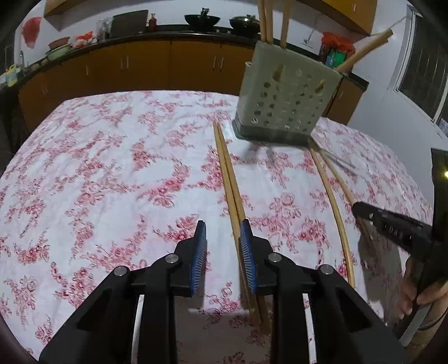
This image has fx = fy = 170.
- the table seen at column 98, row 173 distance from lens: 165 mm
- distance camera to the pale green perforated utensil holder seen at column 285, row 104: 214 mm
- the point at column 198, row 189 depth value: 178 mm
- deeper of the point at column 124, row 272 and the point at column 362, row 192: the point at column 362, row 192
- line length the table seen at column 98, row 173 to the pale green perforated utensil holder seen at column 285, row 104: 260 mm
- more remote of the point at column 102, row 81 and the point at column 98, row 137: the point at column 102, row 81
- camera range to the point at column 139, row 201: 155 mm
- lens-to-point at column 315, row 173 distance: 231 mm
